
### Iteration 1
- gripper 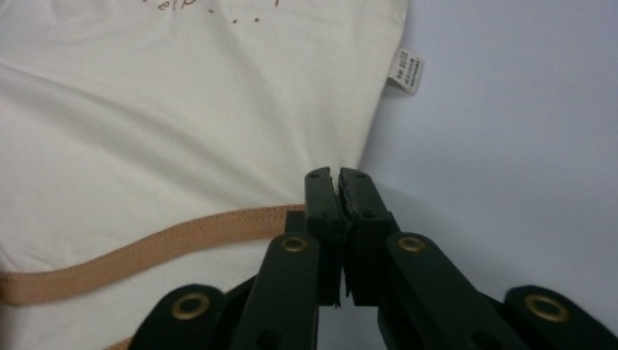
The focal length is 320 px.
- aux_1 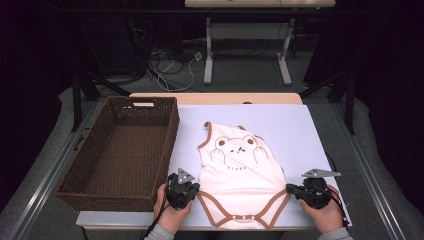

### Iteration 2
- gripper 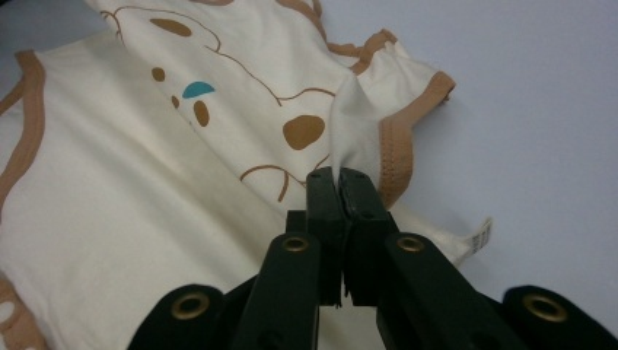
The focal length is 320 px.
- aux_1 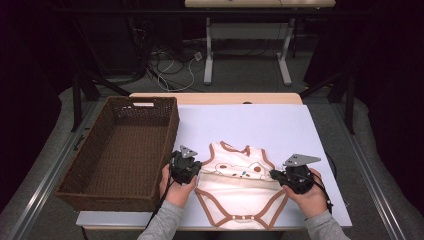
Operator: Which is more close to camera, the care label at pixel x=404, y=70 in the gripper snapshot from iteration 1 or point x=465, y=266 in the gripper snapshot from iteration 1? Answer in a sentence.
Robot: Comparing the care label at pixel x=404, y=70 in the gripper snapshot from iteration 1 with point x=465, y=266 in the gripper snapshot from iteration 1, the nearer to the camera is point x=465, y=266 in the gripper snapshot from iteration 1.
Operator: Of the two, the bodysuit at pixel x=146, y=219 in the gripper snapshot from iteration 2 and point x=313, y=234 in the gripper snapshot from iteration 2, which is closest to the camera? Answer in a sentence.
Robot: Looking at the bodysuit at pixel x=146, y=219 in the gripper snapshot from iteration 2 and point x=313, y=234 in the gripper snapshot from iteration 2, what sits nearer the lens is point x=313, y=234 in the gripper snapshot from iteration 2.
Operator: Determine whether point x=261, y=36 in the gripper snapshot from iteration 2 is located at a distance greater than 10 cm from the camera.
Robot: Yes
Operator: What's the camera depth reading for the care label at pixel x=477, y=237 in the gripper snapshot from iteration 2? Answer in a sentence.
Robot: The estimated depth of the care label at pixel x=477, y=237 in the gripper snapshot from iteration 2 from the camera is 15.2 cm.
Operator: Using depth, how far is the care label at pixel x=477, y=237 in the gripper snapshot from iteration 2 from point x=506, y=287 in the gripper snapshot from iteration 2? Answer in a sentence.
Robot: The Euclidean distance from the care label at pixel x=477, y=237 in the gripper snapshot from iteration 2 to point x=506, y=287 in the gripper snapshot from iteration 2 measures 2.4 cm.
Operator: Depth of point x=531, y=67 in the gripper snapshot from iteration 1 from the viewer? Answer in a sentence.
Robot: The depth of point x=531, y=67 in the gripper snapshot from iteration 1 is 13.1 cm.
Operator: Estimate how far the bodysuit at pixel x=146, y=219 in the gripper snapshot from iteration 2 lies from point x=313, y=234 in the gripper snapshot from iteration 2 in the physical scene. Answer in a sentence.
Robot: The 3D distance between point x=313, y=234 in the gripper snapshot from iteration 2 and the bodysuit at pixel x=146, y=219 in the gripper snapshot from iteration 2 comes to 12.5 cm.
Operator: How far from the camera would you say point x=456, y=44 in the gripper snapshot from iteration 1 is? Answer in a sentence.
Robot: Looking through the camera, point x=456, y=44 in the gripper snapshot from iteration 1 is about 14.3 cm away.
